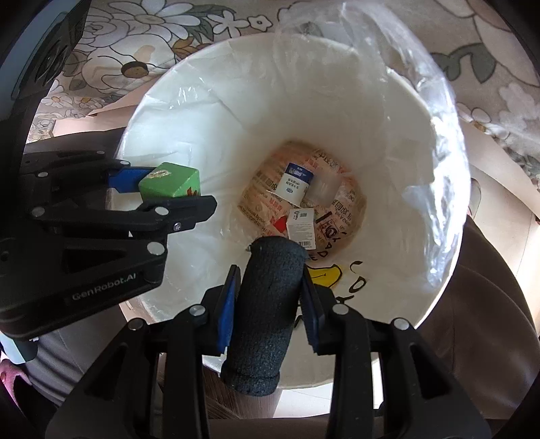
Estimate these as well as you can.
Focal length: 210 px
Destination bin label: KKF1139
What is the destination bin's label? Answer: KKF1139
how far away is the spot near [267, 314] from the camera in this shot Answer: Around 8.9 cm
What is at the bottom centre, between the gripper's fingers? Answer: A dark, ridged cylindrical object
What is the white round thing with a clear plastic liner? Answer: It is a bin lined with a clear plastic bag.
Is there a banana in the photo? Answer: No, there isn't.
